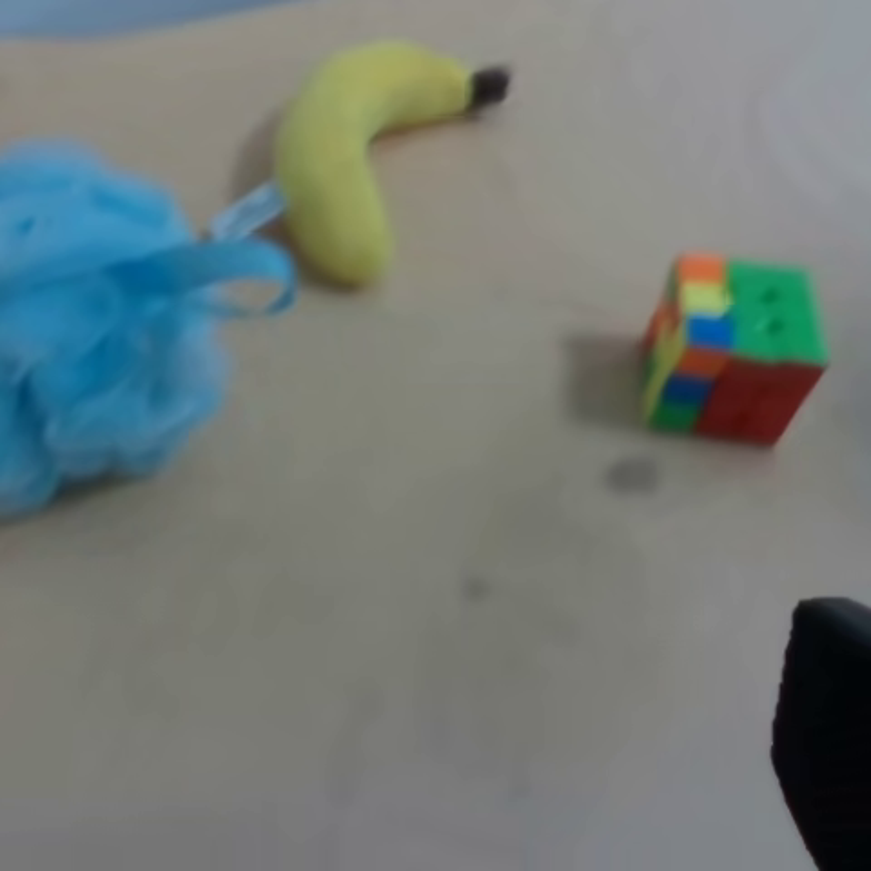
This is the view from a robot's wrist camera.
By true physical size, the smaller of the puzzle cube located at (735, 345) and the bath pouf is the puzzle cube.
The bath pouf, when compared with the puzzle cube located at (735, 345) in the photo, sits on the left.
